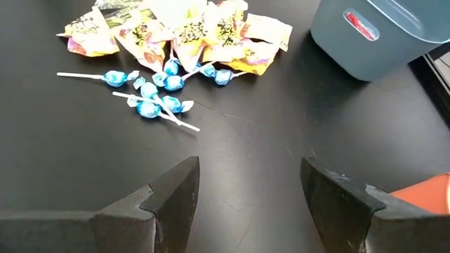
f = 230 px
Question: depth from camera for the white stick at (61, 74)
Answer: 11.0 inches

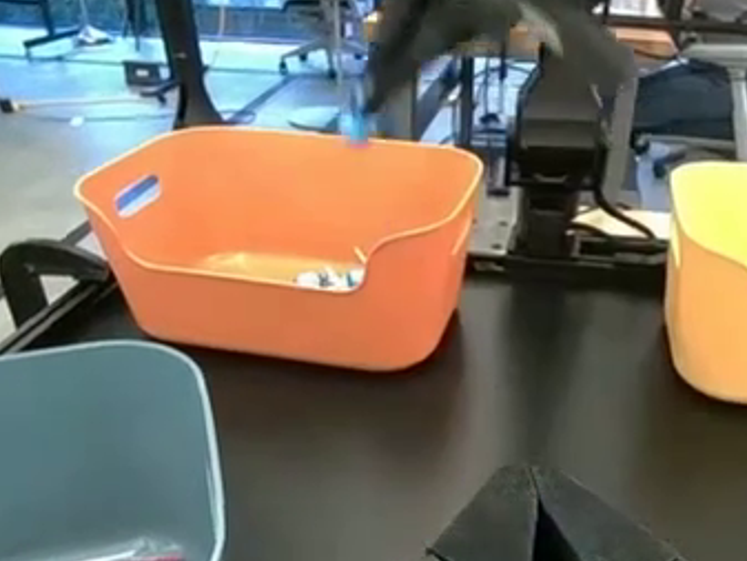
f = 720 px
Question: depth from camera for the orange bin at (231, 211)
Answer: 25.5 inches

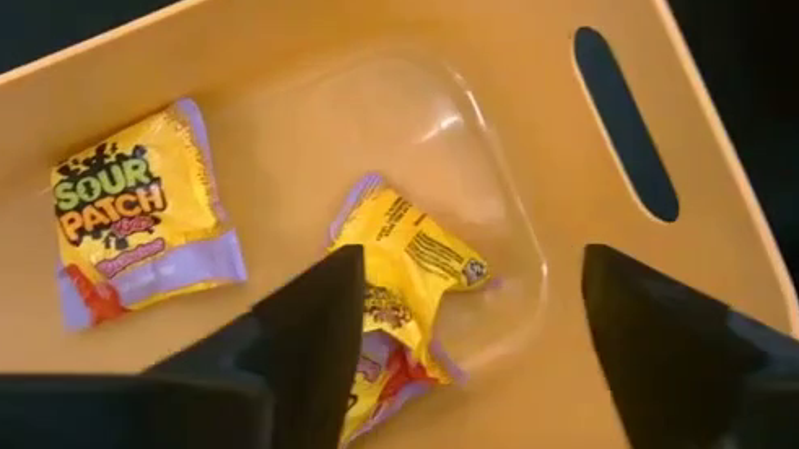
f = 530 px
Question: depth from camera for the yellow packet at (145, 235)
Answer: 8.0 inches

